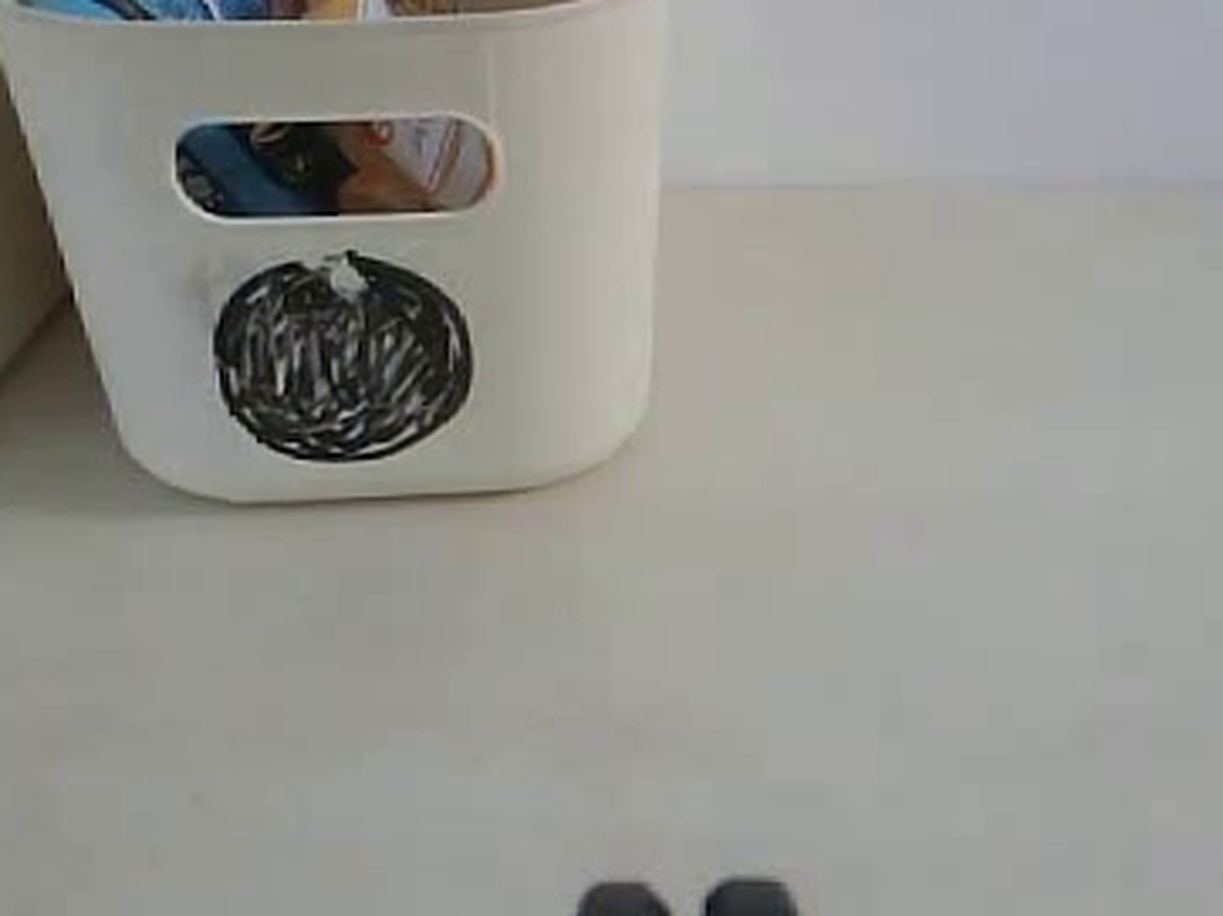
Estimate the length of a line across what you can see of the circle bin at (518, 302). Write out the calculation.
True span ≈ 15.8 cm
Edges: (35, 157), (660, 157)
Apparent span = 660 − 35 = 625 px
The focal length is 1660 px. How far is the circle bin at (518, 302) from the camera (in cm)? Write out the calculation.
Depth = focal length × true span / apparent span = 1660 × 15.8 / 625 = 42.0 cm
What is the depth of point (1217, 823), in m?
0.377
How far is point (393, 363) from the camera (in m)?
0.449
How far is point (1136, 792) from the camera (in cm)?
38.5
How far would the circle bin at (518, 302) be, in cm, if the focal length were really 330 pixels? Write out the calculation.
Depth = focal length × true span / apparent span = 330 × 15.8 / 625 = 8.3 cm
